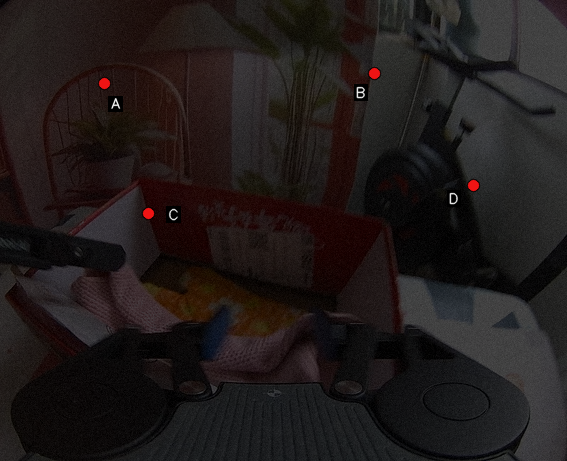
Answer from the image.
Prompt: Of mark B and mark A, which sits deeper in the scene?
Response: mark B

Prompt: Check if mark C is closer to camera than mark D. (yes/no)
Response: yes

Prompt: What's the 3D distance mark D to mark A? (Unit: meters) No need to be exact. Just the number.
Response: 1.27

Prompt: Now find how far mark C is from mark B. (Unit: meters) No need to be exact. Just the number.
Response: 1.06

